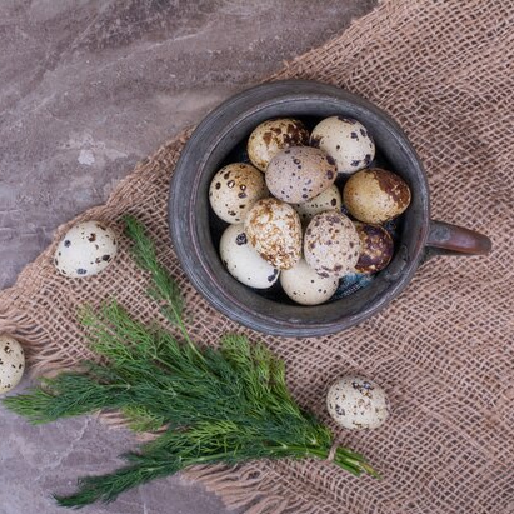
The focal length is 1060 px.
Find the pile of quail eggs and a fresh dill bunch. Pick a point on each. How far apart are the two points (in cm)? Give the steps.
Pile of quail eggs: pixel (308, 209), depth ≈ 50.5 cm
Fresh dill bunch: pixel (179, 394), depth ≈ 57.4 cm
Difference across the image ≈ 11.6 cm
Depth difference = 57.4 - 50.5 = 6.9 cm
Total distance = √(difference across the image² + depth difference²) = √(11.6² + 6.9²) = 13.5 cm
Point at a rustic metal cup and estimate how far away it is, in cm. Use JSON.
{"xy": [229, 140], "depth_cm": 51.2}
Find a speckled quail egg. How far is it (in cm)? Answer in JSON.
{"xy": [299, 174], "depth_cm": 47.4}
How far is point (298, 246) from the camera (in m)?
0.490
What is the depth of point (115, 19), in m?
0.587
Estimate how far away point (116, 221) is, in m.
0.585
